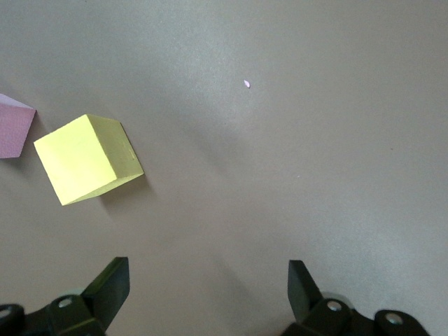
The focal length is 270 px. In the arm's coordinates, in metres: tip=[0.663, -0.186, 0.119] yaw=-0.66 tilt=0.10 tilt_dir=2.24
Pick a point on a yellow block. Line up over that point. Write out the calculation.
Yellow block: at (87, 157)
Going straight down, the gripper lands at: (227, 221)
Offset right in the picture ≈ -0.117 m
Offset up in the picture ≈ 0.071 m
Picture right, in the arm's axes = (cos(yaw), sin(yaw)) = (cos(-0.66), sin(-0.66)) = (0.790, -0.613)
Picture up, in the arm's axes = (-sin(yaw), cos(yaw)) = (0.613, 0.790)
Move = offset right · picture right + offset up · picture up = -0.117 · (0.790, -0.613) + 0.071 · (0.613, 0.790) = (-0.049, 0.128) m
New position = tip + move = (0.663, -0.186) + (-0.049, 0.128) = (0.614, -0.058) m
Distance to move = √((-0.049)² + 0.128²) = 0.137 m
Lined up before the move (within 0.02 m)? 0.137 ≥ 0.02, so no
